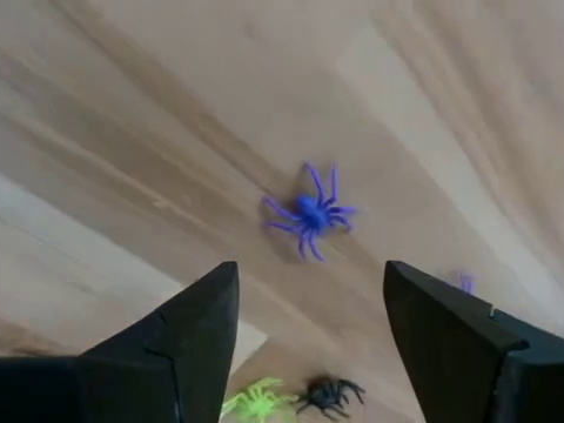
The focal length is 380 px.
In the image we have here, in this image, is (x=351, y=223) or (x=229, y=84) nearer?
(x=229, y=84)

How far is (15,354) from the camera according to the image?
13.1 cm

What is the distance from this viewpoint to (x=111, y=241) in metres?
0.123

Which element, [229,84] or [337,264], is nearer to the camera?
[229,84]

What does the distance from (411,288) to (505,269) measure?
0.367ft

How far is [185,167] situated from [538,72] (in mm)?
129

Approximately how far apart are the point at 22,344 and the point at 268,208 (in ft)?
0.319

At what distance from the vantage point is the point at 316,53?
11.5 centimetres

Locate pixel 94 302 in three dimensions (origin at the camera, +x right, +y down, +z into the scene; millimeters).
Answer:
(-65, 31, 130)

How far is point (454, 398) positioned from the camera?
2.83 inches

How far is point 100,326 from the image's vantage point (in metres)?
0.134

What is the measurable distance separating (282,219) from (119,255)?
0.056 metres

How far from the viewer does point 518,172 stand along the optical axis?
0.152 meters

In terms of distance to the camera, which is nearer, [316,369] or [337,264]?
[337,264]

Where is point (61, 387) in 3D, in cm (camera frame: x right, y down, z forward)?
(-2.0, 1.6, 3.4)

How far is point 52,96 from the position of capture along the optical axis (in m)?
0.102

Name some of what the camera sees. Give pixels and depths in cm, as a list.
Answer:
- yellow-green spider [256,403]: 16.8 cm
- purple spider [309,214]: 13.4 cm
- black spider [329,394]: 17.5 cm

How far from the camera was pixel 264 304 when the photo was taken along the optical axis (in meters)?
0.148
